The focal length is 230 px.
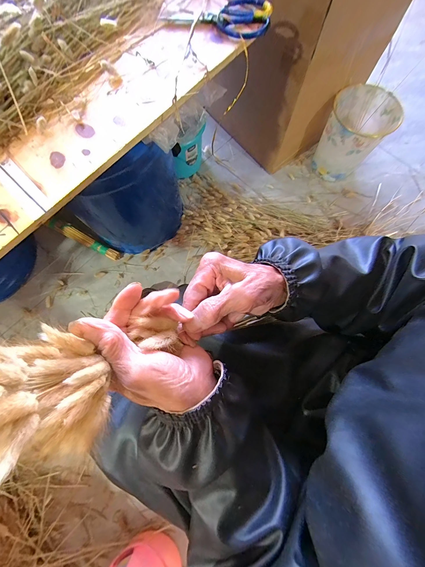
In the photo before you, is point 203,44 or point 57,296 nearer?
point 203,44

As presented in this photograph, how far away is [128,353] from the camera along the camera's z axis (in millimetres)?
184

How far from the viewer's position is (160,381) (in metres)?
0.184

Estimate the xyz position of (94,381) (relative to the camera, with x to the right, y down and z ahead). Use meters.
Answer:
(-0.082, 0.068, 0.161)

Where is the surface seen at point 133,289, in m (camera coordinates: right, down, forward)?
(-0.071, 0.005, 0.207)

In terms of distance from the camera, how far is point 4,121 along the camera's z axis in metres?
0.395

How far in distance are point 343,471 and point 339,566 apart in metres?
0.053

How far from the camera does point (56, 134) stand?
0.415 metres

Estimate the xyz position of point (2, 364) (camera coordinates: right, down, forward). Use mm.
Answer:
(-125, 48, 139)

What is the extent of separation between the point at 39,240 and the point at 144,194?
1.719 ft

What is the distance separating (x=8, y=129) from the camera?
0.407 metres

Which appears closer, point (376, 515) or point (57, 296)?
point (376, 515)

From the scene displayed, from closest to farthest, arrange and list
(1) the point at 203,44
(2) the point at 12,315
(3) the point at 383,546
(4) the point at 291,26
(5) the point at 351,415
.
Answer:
(3) the point at 383,546 → (5) the point at 351,415 → (1) the point at 203,44 → (4) the point at 291,26 → (2) the point at 12,315

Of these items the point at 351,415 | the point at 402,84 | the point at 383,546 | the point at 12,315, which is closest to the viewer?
the point at 383,546

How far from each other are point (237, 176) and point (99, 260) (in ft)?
2.148

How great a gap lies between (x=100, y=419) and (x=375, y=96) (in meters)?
1.168

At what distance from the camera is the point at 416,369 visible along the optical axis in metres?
0.211

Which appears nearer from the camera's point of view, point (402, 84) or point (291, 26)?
point (291, 26)

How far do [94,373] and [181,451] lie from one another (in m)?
0.103

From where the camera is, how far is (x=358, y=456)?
0.184 meters

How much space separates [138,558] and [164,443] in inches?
26.52

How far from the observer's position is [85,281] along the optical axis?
2.844ft

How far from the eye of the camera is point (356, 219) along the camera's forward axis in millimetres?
933
